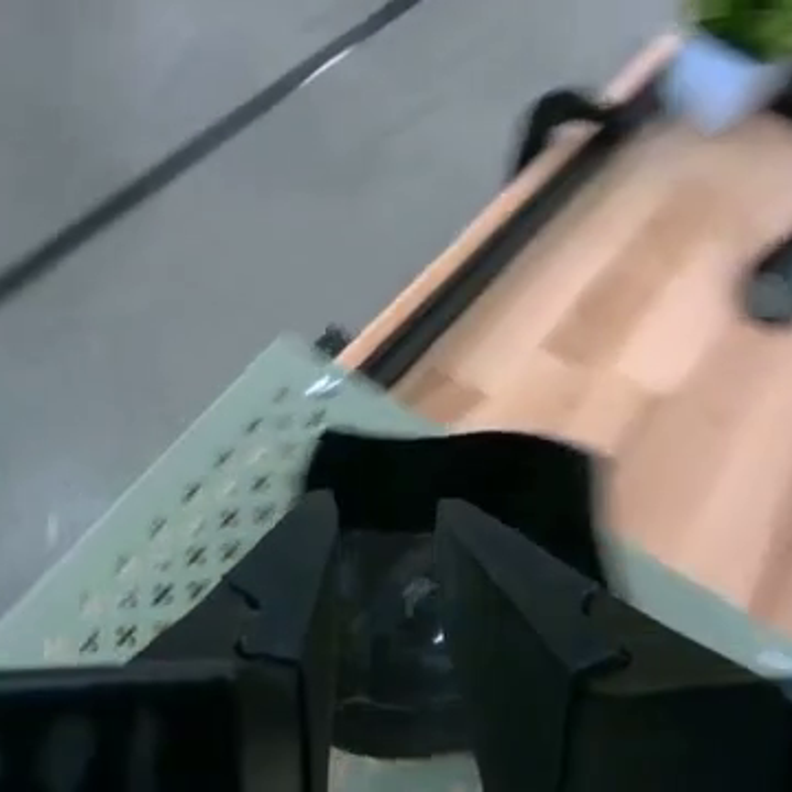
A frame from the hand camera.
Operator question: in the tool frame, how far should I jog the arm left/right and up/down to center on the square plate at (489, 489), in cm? 3.6 cm right, then 4.1 cm down
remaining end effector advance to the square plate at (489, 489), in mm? About 93 mm
